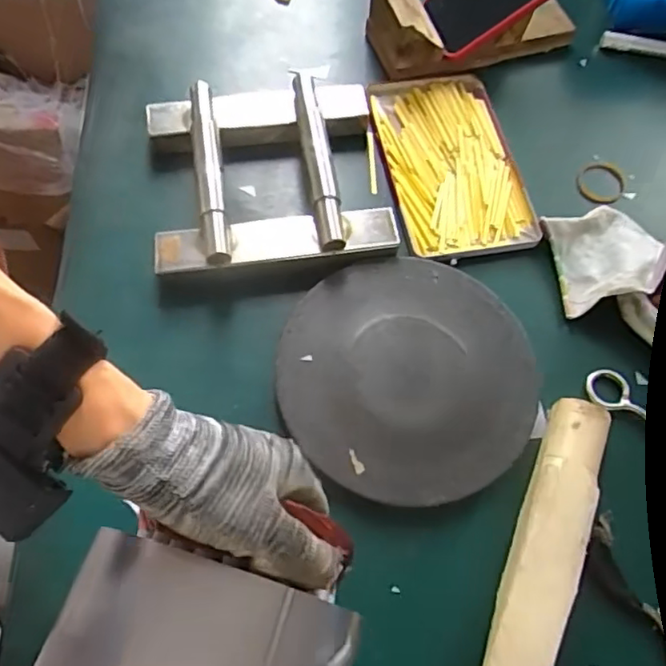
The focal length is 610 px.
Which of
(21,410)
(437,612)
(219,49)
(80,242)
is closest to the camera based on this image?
(21,410)

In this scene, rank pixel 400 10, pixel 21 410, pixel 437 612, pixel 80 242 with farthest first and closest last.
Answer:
pixel 400 10 → pixel 80 242 → pixel 437 612 → pixel 21 410

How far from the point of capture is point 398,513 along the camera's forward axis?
1.364 ft

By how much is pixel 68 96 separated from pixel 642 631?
1223mm

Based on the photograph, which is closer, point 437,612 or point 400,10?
point 437,612

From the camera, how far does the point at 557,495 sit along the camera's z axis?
1.331ft

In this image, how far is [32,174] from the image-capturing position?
95.0 cm

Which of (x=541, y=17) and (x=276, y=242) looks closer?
(x=276, y=242)

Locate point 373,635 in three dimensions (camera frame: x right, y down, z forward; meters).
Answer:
(0.027, 0.198, 0.398)

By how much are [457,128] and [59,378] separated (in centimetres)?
44.7

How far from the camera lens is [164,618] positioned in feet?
0.86

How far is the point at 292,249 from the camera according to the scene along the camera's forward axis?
0.49 metres

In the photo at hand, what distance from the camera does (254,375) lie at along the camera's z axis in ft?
1.50

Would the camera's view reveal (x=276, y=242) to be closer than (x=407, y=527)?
No

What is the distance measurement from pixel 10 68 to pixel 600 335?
1.14 m

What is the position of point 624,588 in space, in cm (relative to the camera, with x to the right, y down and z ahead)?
(19.4, 17.0, 40.4)

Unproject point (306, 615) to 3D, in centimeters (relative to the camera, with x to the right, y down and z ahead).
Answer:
(-1.2, 12.8, 27.4)

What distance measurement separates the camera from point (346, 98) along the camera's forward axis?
555 mm

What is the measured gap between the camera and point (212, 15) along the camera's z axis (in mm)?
624

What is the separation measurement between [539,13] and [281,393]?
0.48 meters

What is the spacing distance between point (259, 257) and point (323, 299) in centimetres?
6.3

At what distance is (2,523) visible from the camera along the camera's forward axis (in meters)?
0.27

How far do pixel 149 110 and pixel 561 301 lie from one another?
1.279ft
